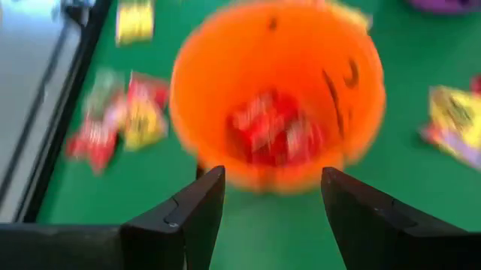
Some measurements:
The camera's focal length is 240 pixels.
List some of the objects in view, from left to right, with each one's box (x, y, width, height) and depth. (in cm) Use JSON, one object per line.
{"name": "red candy wrapper", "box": [66, 119, 50, 54], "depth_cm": 35.4}
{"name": "green candy wrapper", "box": [83, 69, 42, 51], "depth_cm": 39.8}
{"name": "yellow candy wrapper", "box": [116, 0, 39, 46], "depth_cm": 43.8}
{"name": "yellow candy wrapper", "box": [125, 99, 43, 52], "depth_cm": 34.4}
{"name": "red candy wrapper", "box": [127, 72, 42, 37], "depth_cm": 38.3}
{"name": "orange plastic bucket", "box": [170, 2, 216, 191], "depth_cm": 25.0}
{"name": "red candy wrapper", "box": [286, 120, 39, 45], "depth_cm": 30.1}
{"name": "yellow candy wrapper", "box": [422, 86, 59, 84], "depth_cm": 27.8}

